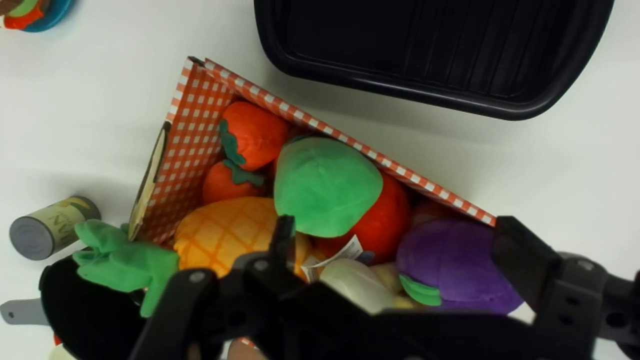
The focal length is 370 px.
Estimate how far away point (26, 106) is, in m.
0.361
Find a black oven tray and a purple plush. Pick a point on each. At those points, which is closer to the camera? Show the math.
Black oven tray: pixel (390, 90), depth ≈ 29.2 cm
Purple plush: pixel (450, 259), depth ≈ 23.0 cm
Comparison: 23.0 < 29.2
Closer to the camera: purple plush
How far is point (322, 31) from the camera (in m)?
0.309
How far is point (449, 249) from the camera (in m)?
0.234
